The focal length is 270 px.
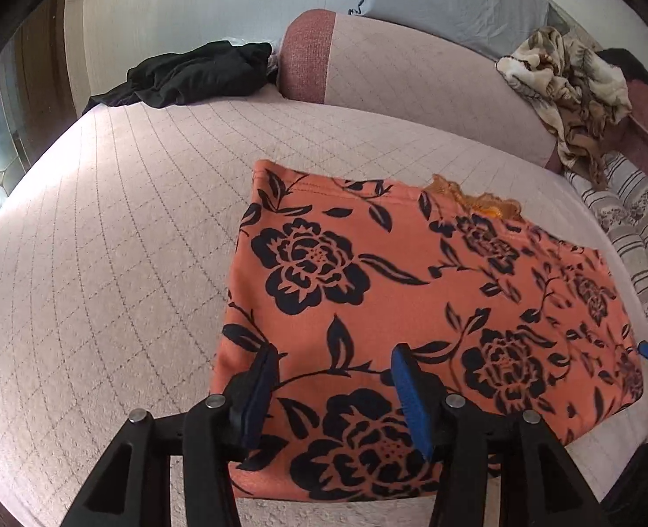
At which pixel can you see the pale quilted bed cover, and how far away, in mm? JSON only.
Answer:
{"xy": [113, 241], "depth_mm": 194}

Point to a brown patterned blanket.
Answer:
[572,87]

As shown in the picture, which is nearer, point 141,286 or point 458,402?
point 458,402

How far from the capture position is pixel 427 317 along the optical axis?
6.56 inches

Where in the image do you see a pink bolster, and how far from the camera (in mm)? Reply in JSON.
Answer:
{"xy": [400, 74], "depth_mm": 442}

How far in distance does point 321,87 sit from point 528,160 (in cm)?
56.0

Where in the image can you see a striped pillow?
[632, 223]

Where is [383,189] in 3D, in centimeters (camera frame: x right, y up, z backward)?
(5.3, 6.8, -23.6)

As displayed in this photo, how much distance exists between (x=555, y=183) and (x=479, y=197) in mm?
422

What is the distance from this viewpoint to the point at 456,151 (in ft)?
1.336

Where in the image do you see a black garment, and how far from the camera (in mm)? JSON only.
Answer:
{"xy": [193, 74], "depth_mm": 350}

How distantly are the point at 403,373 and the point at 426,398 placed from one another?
0.79 inches

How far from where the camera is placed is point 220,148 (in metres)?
0.305

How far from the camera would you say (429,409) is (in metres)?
0.071

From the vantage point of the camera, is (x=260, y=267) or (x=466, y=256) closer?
(x=260, y=267)

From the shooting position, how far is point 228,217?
23.1cm

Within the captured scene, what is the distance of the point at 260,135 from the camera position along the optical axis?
1.109 ft

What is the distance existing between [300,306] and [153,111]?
47.9 centimetres

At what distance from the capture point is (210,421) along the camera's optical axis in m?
0.065

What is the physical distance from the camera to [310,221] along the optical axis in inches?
8.15

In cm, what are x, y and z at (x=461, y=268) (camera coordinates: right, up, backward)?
(11.1, -0.3, -20.0)

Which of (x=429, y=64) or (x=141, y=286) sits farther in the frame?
(x=429, y=64)
